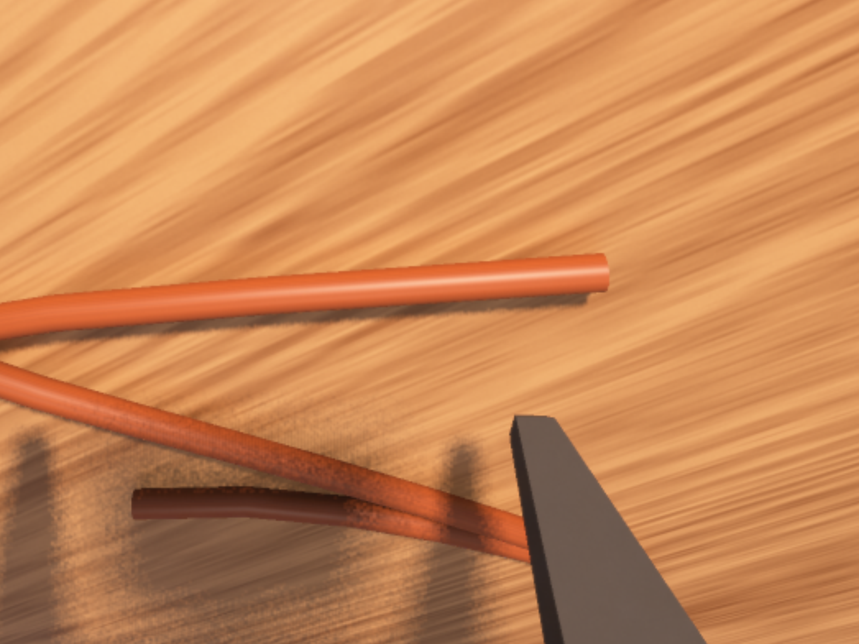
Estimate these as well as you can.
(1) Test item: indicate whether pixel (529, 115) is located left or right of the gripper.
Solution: right
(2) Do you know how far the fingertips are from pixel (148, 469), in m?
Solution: 0.064 meters
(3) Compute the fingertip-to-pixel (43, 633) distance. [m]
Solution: 0.146 meters
